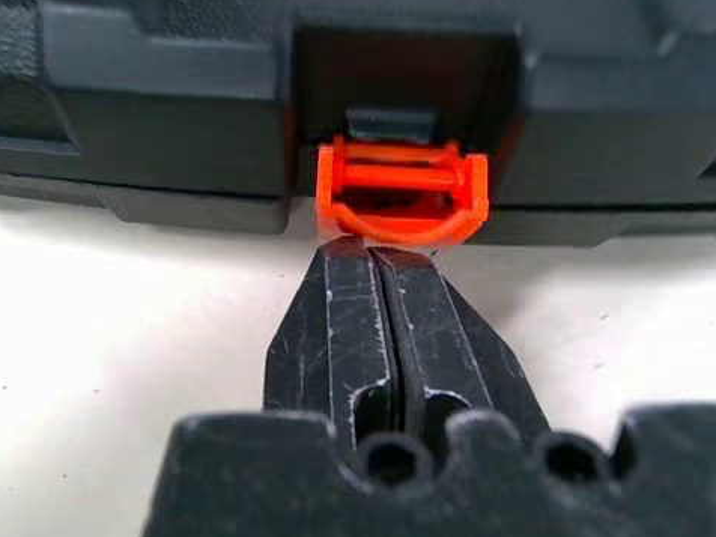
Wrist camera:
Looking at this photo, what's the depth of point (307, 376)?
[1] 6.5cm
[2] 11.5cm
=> 1
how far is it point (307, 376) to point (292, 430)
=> 1.2cm
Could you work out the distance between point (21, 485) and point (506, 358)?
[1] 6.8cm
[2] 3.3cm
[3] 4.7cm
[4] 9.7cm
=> 4
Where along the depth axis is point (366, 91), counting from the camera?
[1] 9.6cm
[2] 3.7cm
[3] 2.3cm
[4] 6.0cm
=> 1
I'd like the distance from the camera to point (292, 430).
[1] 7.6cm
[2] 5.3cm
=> 2
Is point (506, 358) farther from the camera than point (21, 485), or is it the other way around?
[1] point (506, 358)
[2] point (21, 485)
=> 2
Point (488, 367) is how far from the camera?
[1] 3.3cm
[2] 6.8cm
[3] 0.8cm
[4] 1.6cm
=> 2
